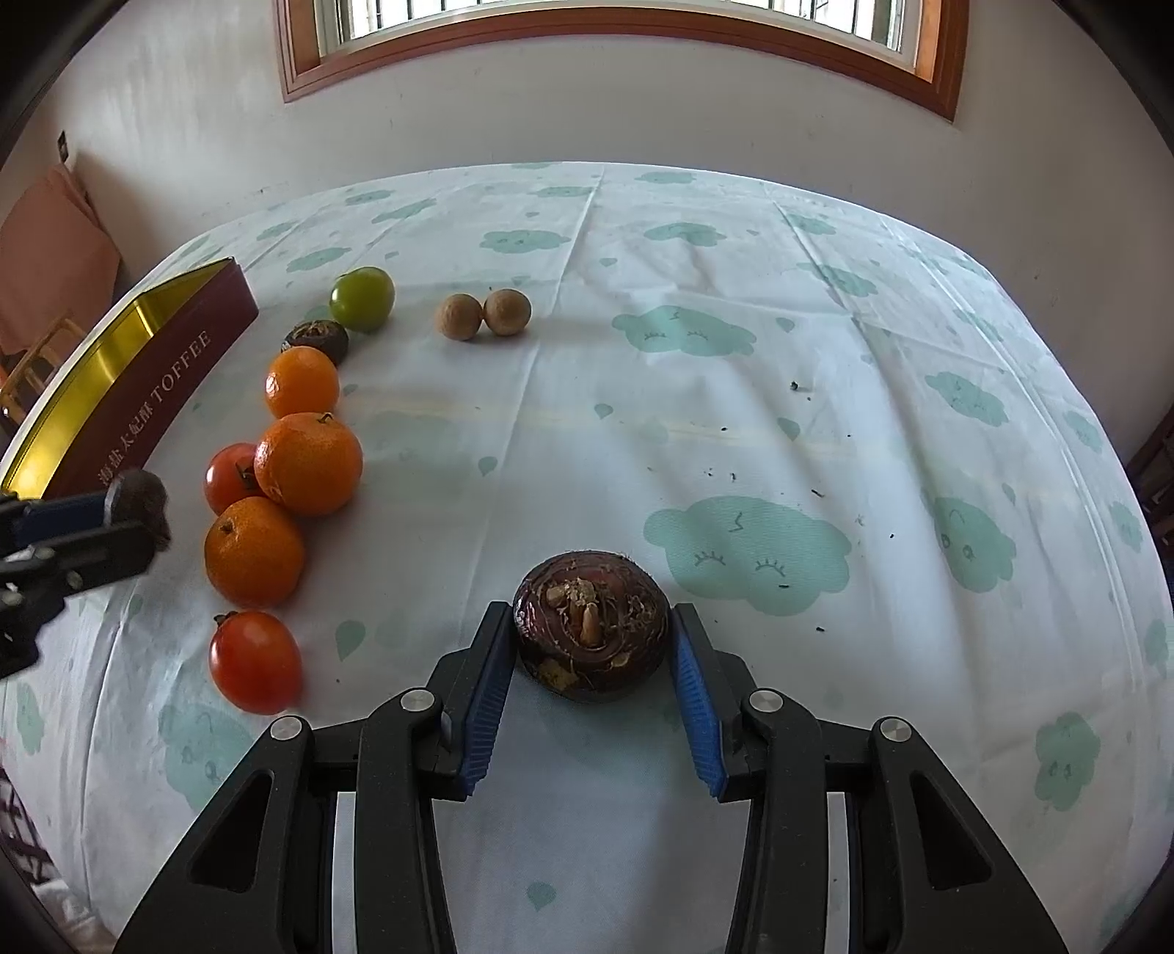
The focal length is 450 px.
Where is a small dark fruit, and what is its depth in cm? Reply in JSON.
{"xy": [588, 614], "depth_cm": 10.0}
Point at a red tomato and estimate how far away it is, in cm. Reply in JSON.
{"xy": [254, 657], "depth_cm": 9.1}
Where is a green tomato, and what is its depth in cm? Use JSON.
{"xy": [365, 293], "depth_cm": 19.4}
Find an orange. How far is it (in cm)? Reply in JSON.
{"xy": [307, 465], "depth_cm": 12.3}
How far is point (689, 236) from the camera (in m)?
0.282
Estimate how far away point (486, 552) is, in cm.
13.7
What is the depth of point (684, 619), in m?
0.105
